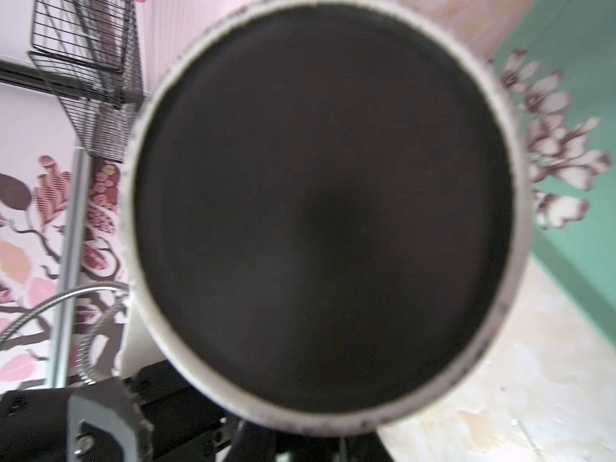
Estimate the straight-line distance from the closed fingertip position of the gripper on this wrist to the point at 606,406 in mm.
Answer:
217

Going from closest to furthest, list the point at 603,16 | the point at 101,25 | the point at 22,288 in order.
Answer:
the point at 603,16 → the point at 101,25 → the point at 22,288

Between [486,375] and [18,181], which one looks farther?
[18,181]

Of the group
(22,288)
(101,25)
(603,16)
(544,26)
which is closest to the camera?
(603,16)

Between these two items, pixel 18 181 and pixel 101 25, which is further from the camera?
pixel 18 181

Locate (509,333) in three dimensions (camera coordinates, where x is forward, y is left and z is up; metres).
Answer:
(0.220, -0.167, -0.079)

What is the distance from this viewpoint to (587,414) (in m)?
0.181

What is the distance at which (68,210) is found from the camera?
56.4 cm

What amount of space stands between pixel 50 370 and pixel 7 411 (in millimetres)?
502

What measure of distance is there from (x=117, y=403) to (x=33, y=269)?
0.641 metres

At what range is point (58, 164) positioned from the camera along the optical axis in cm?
57.4

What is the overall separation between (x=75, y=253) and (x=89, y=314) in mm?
132

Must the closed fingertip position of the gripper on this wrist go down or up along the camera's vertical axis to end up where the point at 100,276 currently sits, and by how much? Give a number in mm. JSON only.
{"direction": "down", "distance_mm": 51}

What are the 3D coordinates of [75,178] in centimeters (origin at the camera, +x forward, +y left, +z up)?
(57.0, 51.9, 11.1)

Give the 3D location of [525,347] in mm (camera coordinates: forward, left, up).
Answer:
(211, -173, -86)

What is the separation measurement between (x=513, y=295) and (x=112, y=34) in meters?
0.653

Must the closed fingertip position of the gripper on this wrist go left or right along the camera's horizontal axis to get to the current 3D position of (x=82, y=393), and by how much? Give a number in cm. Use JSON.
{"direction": "left", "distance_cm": 11.4}

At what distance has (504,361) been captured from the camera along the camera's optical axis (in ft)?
0.734

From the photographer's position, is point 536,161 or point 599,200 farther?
point 536,161

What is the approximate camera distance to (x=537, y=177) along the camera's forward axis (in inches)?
8.01

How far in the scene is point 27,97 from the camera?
557mm

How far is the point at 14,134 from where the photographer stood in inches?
21.39

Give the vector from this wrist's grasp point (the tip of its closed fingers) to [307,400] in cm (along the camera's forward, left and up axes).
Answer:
(-3.2, -0.2, 0.8)

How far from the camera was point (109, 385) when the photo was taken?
143 millimetres

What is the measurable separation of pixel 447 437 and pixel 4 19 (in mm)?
898

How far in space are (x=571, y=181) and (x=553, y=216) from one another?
0.025 m

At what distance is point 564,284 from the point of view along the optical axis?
0.189 meters
